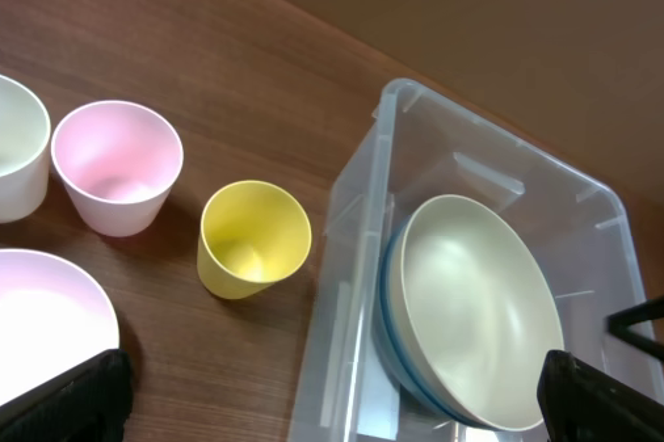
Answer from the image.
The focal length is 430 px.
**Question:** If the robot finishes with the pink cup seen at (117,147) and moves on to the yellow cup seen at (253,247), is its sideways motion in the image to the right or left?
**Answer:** right

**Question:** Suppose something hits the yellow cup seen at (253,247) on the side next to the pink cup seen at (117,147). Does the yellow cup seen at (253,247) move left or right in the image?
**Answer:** right

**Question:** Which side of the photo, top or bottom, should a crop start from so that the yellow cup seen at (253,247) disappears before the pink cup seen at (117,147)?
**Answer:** bottom

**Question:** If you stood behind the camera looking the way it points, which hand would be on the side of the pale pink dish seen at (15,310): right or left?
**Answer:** left

